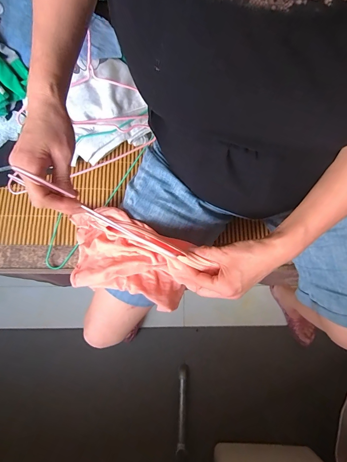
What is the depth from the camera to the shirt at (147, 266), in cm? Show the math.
Edge pixels: (72, 222), (217, 266)
Physical span across the view ~ 24.5 cm
Span in pixels = sqrt((217 - 72)**2 + (266 - 222)**2) = 152 px
Focal length ~ 270 px
Distance from the camera = focal length * physical span / span in pixels = 270 * 24.5 / 152 = 43.5 cm
